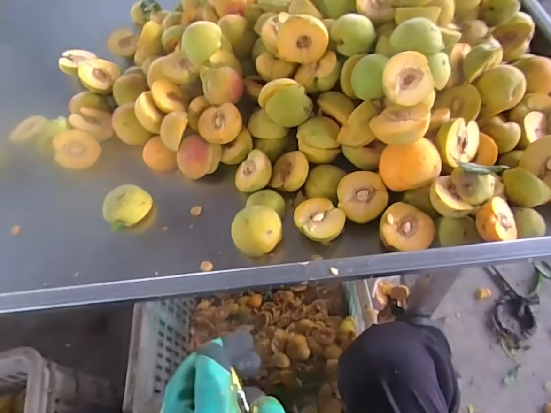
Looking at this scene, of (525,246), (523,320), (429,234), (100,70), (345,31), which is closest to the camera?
(525,246)

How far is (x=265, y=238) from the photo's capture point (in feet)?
1.520

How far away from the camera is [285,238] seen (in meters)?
0.513

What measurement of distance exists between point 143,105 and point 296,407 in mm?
506

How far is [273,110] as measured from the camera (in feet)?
1.671

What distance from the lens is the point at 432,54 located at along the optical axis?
18.18 inches

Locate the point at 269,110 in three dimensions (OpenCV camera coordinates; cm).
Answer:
(-0.6, -13.0, 50.9)

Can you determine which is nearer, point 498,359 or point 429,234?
point 429,234

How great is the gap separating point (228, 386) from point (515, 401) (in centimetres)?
70.4

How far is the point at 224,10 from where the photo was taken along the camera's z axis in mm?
624

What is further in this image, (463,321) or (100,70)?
(463,321)

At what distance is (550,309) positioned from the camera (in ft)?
2.570

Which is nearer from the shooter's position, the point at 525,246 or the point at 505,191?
the point at 525,246

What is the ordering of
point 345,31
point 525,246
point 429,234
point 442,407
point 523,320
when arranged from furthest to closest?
point 523,320 → point 345,31 → point 429,234 → point 525,246 → point 442,407

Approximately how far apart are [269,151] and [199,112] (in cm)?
11.7

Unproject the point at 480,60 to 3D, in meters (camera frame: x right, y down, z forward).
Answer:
(0.266, -0.190, 0.468)

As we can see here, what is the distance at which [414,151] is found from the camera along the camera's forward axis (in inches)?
17.21

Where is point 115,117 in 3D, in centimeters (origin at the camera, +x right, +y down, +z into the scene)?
(-24.5, -13.8, 60.5)

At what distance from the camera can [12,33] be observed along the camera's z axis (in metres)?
0.902

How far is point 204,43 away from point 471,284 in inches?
29.07

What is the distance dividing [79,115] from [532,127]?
68.9cm

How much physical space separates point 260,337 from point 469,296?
47.2 cm

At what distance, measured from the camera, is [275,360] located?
665mm
